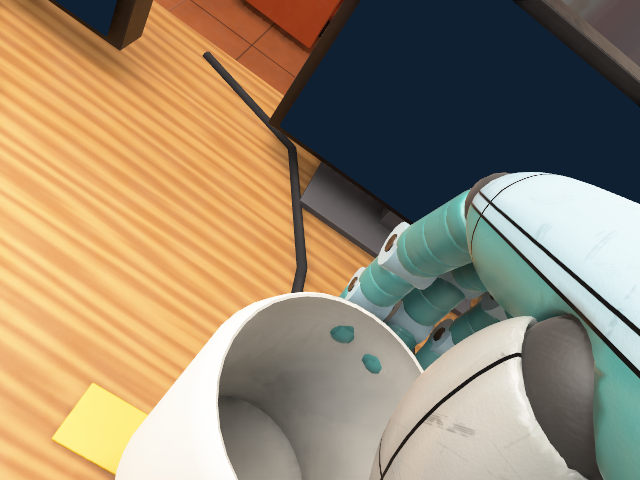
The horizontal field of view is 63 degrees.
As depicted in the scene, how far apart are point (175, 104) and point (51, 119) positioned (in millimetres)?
176

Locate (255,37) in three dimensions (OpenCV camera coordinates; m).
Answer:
(-0.282, -0.886, 2.307)

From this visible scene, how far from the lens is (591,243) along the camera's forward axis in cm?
9.0

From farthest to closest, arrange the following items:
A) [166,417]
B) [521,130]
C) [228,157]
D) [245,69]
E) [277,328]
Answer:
[245,69] → [228,157] → [521,130] → [277,328] → [166,417]

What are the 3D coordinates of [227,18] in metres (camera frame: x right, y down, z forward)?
(-0.400, -0.957, 2.276)

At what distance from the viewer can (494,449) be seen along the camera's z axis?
0.081 metres

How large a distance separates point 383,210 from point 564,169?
28.1 cm

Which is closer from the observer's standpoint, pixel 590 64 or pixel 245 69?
pixel 590 64

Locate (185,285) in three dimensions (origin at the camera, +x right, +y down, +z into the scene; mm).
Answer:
(-156, 53, 610)

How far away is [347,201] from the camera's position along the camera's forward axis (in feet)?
2.691

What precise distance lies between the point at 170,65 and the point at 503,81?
1.595 ft

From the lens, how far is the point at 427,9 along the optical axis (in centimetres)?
58.5

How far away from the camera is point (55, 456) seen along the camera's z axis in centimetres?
45.5

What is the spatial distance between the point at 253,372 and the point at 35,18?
68.3 centimetres

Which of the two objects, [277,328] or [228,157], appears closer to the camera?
[277,328]

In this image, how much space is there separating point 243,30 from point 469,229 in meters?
2.372

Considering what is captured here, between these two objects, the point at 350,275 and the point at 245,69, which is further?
the point at 245,69

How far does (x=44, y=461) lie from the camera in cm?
44.9

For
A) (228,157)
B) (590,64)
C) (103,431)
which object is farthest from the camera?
(228,157)

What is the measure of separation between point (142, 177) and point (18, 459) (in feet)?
1.129

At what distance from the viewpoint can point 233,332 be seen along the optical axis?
0.557 ft

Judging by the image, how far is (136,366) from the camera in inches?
20.92

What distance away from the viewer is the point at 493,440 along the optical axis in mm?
81
